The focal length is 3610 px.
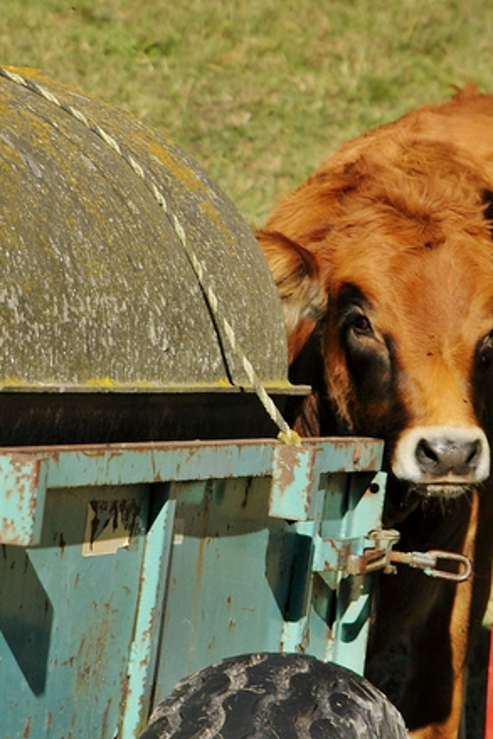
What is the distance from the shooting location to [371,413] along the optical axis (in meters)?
9.13

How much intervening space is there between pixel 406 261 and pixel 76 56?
1230 centimetres

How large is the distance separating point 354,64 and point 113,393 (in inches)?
643

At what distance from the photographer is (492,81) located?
22.3m

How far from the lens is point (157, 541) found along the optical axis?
19.7 feet

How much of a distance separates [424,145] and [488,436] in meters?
0.86

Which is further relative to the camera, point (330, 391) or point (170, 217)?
point (330, 391)

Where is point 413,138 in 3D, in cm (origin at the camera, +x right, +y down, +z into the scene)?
(49, -67, 1050)

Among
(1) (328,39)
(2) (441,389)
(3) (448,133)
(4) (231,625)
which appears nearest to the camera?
(4) (231,625)

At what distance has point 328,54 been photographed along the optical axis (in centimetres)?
2249

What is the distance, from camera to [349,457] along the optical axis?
290 inches

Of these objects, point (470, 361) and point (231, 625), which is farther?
point (470, 361)

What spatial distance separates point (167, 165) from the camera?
25.4 feet

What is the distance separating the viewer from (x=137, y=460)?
5.62m

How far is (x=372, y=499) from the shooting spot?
7848 millimetres

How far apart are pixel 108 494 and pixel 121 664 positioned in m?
0.44

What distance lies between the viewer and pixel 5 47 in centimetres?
2113

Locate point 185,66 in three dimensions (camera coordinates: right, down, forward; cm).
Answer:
(-36, -181, 2158)

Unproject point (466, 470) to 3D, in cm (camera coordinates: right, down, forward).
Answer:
(51, 23, 832)

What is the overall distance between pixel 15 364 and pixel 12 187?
1.74ft

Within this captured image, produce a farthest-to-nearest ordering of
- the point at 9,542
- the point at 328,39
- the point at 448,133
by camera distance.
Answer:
1. the point at 328,39
2. the point at 448,133
3. the point at 9,542

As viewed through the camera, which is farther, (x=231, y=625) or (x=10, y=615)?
(x=231, y=625)

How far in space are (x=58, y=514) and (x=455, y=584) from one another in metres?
4.63
